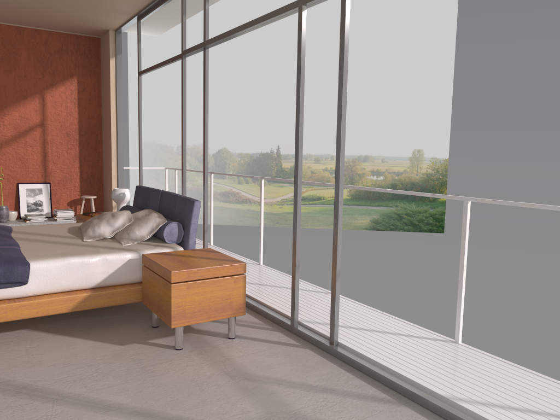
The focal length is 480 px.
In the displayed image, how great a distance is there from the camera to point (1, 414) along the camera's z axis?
97.0 inches

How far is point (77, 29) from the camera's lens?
7.38 meters

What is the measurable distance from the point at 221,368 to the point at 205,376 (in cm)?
14

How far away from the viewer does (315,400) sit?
2.67m

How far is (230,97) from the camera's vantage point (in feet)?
79.2

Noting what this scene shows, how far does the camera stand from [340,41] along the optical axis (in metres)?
3.10

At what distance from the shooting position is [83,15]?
660 cm

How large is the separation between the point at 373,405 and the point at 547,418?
85cm

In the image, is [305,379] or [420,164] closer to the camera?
[305,379]

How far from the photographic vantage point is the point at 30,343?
3365mm

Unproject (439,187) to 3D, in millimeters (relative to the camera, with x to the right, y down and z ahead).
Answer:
(7712, -1071, 23461)

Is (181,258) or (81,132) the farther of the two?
(81,132)

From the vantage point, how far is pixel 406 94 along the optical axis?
23.1m

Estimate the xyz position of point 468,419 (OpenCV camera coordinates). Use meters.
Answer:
(0.93, 1.04, 2.40)

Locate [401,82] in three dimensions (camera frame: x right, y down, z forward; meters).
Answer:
(5.77, -6.09, 23.12)

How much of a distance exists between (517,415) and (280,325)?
5.95 ft

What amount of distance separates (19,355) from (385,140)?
71.8 feet

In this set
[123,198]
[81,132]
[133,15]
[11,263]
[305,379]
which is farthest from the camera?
[81,132]

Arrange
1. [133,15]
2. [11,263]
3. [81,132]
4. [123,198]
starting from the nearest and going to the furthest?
[11,263]
[123,198]
[133,15]
[81,132]

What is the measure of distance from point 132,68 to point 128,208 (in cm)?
2161

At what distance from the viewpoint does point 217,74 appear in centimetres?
2410

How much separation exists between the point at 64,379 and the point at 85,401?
0.33 m
